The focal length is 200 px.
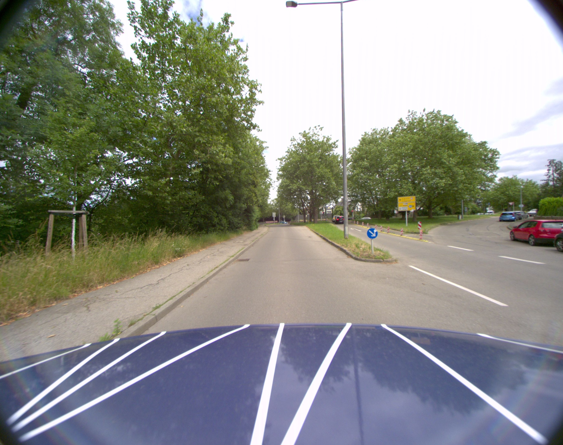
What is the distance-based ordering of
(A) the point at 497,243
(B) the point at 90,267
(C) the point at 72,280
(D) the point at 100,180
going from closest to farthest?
(C) the point at 72,280, (B) the point at 90,267, (D) the point at 100,180, (A) the point at 497,243

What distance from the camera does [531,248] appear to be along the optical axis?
11.1m

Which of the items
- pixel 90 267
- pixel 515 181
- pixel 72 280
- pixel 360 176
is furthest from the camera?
pixel 515 181

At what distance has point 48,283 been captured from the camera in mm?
3441

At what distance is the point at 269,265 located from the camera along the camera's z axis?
7.25 meters

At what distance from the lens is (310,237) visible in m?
16.4

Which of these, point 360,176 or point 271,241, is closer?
point 271,241

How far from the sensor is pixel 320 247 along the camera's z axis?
11026mm

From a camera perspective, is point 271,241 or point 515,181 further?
point 515,181

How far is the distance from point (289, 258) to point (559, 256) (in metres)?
11.8

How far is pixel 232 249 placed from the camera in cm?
1037

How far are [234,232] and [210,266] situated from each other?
10368 millimetres

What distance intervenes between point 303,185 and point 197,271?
29.2 meters

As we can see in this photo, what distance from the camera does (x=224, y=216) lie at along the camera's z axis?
14.7m

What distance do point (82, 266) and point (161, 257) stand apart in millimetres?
2388

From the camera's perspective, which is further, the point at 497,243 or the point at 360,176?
the point at 360,176

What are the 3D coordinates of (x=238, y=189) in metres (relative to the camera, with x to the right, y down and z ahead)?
(-3.49, -2.77, 15.58)

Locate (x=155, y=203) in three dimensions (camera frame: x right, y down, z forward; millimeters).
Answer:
(-6403, -1069, 9938)

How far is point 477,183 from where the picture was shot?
33.7m

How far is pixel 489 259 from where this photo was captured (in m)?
7.99

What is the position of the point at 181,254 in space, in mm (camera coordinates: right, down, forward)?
(-3891, 1147, 7573)

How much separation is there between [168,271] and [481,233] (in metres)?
25.4

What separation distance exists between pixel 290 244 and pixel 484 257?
933 centimetres
